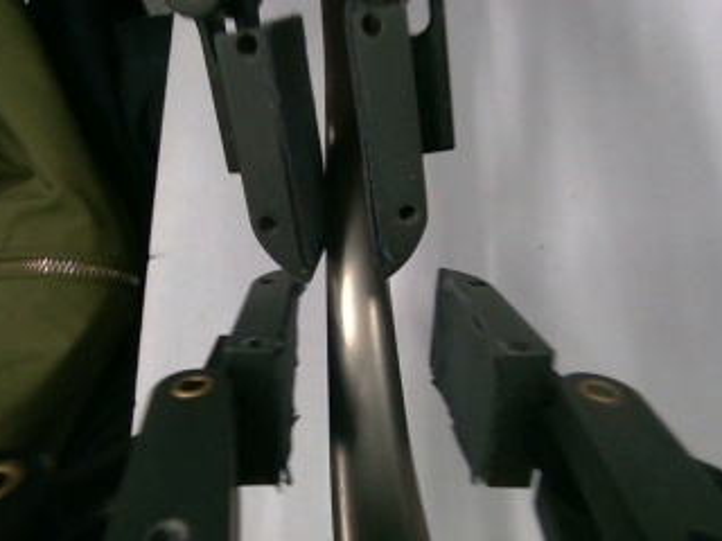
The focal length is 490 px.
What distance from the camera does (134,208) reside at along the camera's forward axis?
236 millimetres

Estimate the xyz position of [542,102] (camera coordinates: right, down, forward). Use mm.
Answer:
(56, -52, 156)

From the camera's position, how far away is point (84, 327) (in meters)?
0.197

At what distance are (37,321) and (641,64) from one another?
234 millimetres

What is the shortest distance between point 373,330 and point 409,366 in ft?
0.217

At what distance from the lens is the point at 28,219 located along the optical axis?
0.197 m

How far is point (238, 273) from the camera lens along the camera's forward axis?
16.0 cm

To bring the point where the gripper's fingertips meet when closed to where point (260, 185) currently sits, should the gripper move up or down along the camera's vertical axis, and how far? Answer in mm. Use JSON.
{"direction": "up", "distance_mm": 21}

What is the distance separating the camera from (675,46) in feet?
0.503

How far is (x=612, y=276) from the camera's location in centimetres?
14.1

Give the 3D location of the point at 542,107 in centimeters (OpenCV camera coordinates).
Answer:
(5.5, -5.0, 15.6)

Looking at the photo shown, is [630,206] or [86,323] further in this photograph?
[86,323]

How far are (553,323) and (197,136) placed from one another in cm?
13.5

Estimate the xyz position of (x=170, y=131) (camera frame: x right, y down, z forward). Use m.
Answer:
(-0.072, -0.052, 0.179)

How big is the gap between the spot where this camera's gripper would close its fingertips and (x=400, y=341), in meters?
0.037

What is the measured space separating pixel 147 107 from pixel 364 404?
228 mm

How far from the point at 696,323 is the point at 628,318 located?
0.051 feet

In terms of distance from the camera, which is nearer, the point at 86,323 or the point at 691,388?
the point at 691,388

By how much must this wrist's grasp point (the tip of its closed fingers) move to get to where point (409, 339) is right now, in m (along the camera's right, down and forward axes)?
(0.015, 0.012, 0.033)

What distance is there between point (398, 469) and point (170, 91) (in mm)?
169

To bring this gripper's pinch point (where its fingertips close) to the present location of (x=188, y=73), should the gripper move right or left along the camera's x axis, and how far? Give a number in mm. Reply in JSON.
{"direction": "left", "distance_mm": 66}

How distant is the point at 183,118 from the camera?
0.179 meters

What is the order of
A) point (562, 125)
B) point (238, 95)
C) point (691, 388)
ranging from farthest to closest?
point (562, 125), point (691, 388), point (238, 95)

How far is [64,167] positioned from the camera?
0.680 feet

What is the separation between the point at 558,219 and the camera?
0.147 metres

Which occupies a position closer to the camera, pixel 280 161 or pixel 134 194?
pixel 280 161

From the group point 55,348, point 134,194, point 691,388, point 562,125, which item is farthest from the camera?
point 134,194
